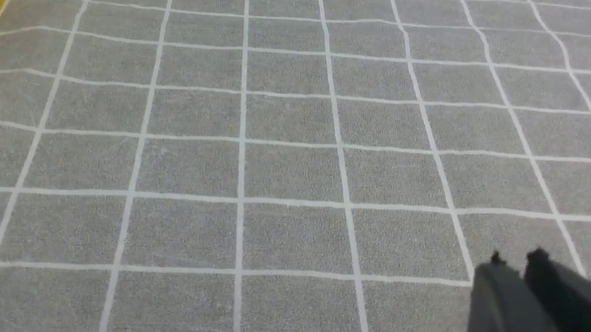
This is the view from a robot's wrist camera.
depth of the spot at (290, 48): 37.6 centimetres.
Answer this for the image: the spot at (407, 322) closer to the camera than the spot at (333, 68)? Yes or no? Yes.
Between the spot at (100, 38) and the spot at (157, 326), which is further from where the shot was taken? The spot at (100, 38).
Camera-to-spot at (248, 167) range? 30.0 centimetres.
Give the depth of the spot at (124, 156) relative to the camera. 29.5 centimetres.
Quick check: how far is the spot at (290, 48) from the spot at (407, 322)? 18.6 centimetres.
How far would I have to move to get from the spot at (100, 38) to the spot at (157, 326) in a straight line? 19.2 centimetres.
